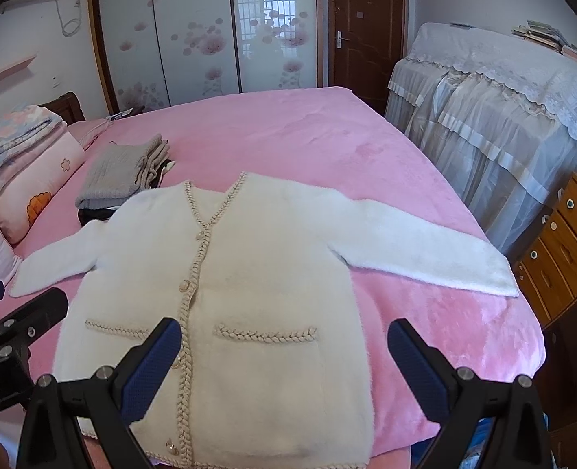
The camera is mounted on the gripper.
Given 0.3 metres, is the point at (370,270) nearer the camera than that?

No.

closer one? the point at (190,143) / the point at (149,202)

point at (149,202)

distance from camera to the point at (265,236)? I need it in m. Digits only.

0.468

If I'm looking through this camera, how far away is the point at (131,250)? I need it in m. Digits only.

0.455

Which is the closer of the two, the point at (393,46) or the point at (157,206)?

point at (157,206)

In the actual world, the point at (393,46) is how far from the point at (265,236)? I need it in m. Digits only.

3.065

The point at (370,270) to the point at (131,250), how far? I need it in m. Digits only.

0.481

